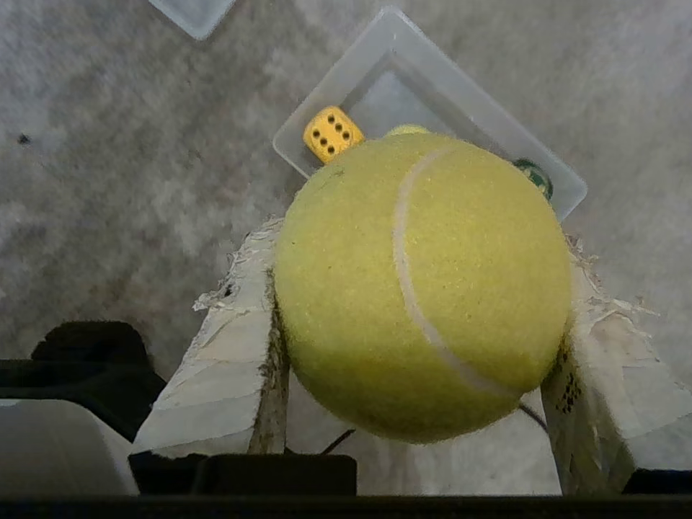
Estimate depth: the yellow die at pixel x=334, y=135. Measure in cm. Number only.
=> 48
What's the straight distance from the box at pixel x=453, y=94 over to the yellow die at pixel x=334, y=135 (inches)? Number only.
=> 5
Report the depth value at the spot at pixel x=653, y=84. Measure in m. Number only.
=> 0.49
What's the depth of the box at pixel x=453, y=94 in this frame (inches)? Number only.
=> 19
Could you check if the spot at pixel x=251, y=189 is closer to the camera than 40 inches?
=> yes
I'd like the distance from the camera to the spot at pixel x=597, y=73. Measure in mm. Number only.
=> 499
